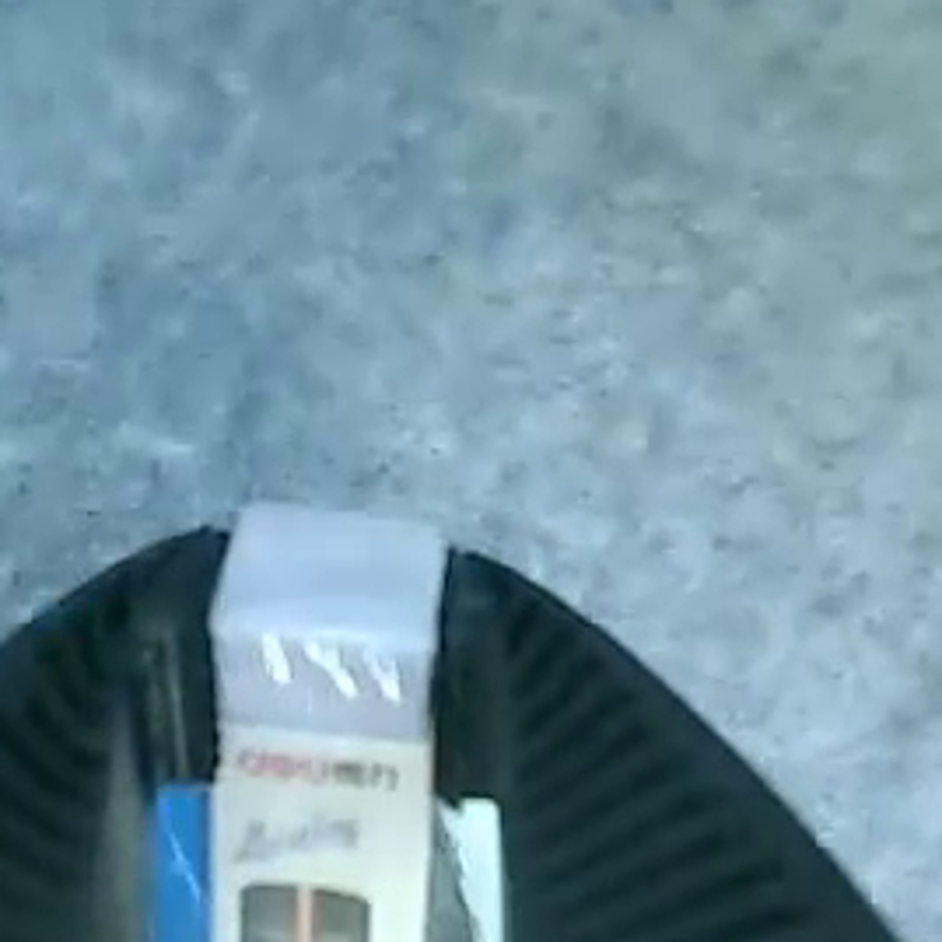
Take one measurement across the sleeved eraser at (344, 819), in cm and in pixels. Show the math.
Real span ≈ 1.7 cm
Opposite edges: (213, 816), (433, 822)
Span in pixels = sqrt((433 - 213)^2 + (822 - 816)^2) = 220 px
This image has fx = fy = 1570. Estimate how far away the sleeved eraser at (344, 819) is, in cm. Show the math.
Distance = focal length * real span / span in pixels = 1570 * 1.7 / 220 = 12.1 cm
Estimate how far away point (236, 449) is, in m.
0.18
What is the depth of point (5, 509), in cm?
18.1
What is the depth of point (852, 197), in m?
0.18
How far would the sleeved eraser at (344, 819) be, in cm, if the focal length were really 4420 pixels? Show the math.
Distance = focal length * real span / span in pixels = 4420 * 1.7 / 220 = 34.2 cm
